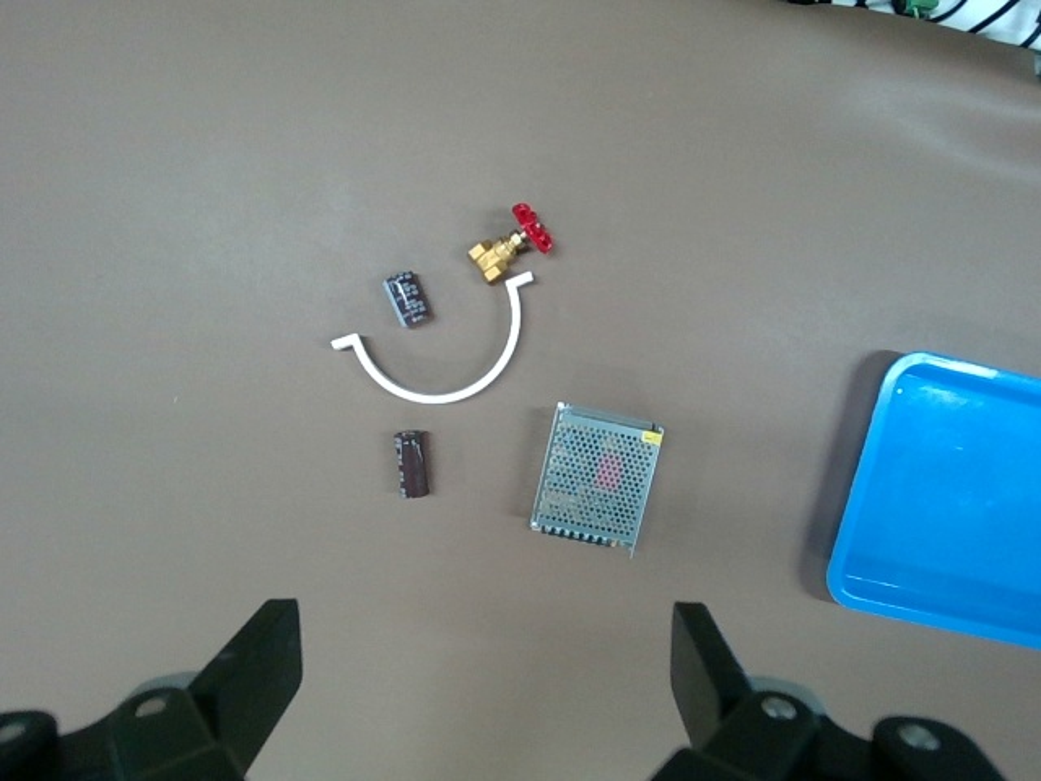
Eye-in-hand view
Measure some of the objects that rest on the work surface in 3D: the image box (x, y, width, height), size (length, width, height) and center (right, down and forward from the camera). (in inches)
1. brass valve: [468, 203, 85, 82]; [2.8, 1.8, 1.5]; [-0.4, -5.3, 23.2] in

